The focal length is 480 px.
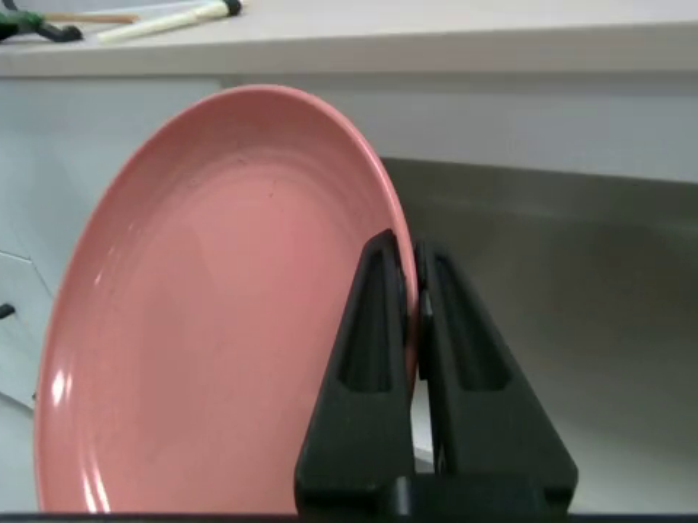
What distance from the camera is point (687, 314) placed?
0.488 m

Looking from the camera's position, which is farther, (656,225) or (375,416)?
(656,225)

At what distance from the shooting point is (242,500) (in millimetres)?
140

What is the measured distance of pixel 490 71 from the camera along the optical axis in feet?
0.747

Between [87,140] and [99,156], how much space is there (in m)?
0.016

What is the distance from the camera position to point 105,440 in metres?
0.173

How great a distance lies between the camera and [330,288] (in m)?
0.146

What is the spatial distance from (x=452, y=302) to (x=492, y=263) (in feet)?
1.825

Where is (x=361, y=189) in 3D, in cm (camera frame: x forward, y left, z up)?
(14.0, -0.4, 2.1)

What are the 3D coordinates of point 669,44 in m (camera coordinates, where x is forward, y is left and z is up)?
(0.185, -0.130, 0.088)

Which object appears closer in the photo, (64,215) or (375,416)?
(375,416)

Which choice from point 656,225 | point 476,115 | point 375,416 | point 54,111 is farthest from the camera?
point 656,225

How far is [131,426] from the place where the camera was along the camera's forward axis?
0.172 m

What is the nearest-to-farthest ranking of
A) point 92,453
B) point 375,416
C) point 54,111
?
point 375,416, point 92,453, point 54,111

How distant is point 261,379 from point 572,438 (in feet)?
1.158

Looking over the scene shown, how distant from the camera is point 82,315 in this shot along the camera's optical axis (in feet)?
0.630

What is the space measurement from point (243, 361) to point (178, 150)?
0.087 meters

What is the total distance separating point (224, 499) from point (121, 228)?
11.4cm

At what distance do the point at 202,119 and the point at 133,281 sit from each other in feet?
0.231

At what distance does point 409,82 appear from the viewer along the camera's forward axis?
0.252m

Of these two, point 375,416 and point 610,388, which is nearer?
point 375,416

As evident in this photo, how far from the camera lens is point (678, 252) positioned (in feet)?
1.873

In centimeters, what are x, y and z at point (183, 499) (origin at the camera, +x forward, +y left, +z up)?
(15.1, 5.2, -7.5)
